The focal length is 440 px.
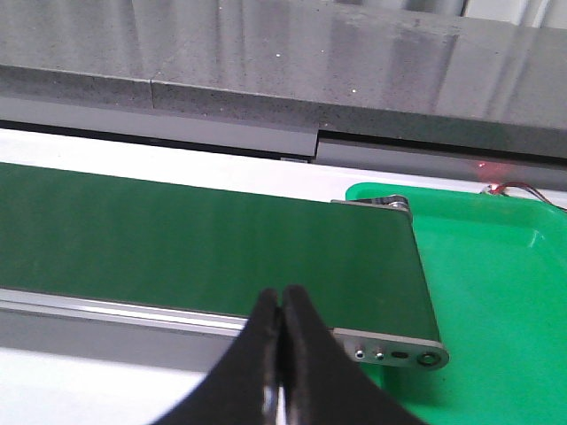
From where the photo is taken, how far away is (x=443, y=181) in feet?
2.002

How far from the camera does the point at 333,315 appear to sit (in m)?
0.313

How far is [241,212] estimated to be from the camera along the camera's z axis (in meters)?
0.402

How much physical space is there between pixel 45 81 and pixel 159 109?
0.147 metres

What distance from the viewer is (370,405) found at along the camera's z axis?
2.53 inches

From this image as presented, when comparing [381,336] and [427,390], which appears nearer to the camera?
[381,336]

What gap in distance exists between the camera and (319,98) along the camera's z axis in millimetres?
564

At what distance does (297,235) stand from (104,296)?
0.527 feet

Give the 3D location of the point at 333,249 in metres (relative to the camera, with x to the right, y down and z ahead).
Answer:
(0.045, 0.040, 0.371)

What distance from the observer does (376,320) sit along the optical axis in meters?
0.312

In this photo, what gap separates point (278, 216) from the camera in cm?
40.1

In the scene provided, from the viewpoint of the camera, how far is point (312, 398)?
6.6 cm

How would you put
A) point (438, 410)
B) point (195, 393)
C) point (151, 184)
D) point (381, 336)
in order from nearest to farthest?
point (195, 393)
point (381, 336)
point (438, 410)
point (151, 184)

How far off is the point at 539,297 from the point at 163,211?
379 mm

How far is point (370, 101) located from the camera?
571 millimetres

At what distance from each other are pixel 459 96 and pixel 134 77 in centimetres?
44.0

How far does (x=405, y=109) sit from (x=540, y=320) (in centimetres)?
28.6

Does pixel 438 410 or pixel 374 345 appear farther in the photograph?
pixel 438 410

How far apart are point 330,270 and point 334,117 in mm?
274

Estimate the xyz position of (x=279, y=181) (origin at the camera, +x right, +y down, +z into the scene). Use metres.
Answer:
(-0.001, -0.027, 0.577)

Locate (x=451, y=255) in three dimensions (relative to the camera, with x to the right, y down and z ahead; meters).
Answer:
(0.188, 0.059, 0.483)

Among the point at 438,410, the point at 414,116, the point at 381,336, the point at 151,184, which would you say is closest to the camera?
the point at 381,336

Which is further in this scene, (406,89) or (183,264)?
(406,89)
